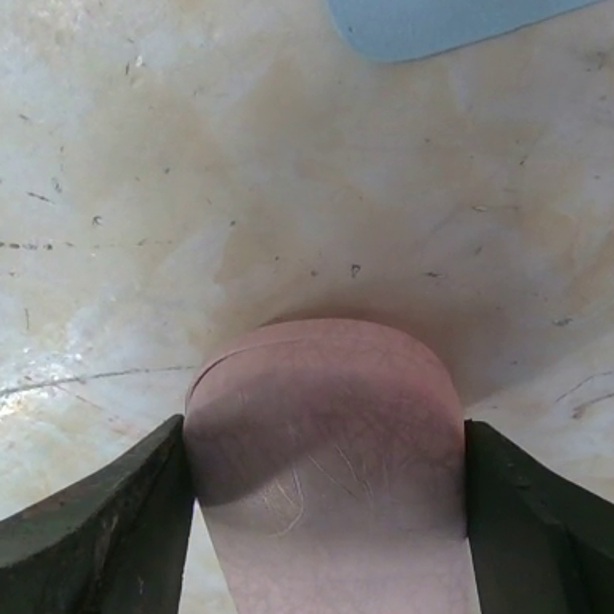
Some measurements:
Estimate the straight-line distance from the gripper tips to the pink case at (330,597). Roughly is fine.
about 0.04 metres
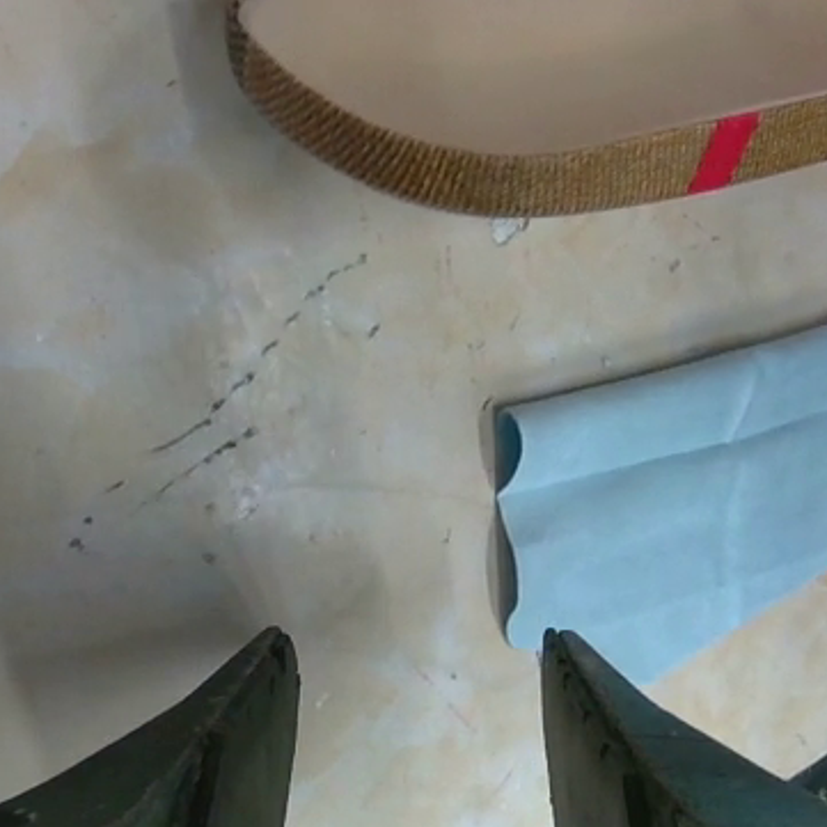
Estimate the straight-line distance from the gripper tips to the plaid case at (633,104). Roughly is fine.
about 0.09 metres
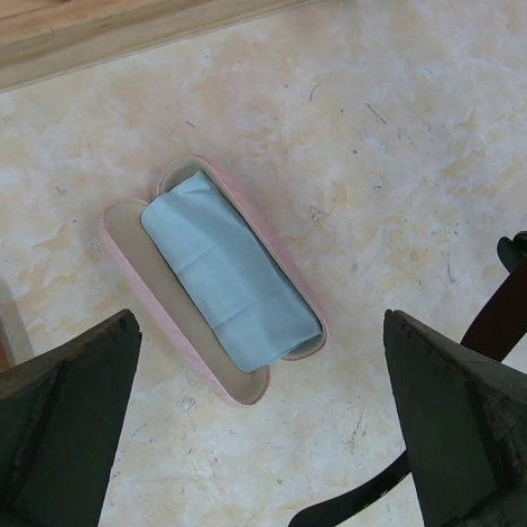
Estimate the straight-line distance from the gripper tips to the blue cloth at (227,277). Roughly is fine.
about 0.16 metres
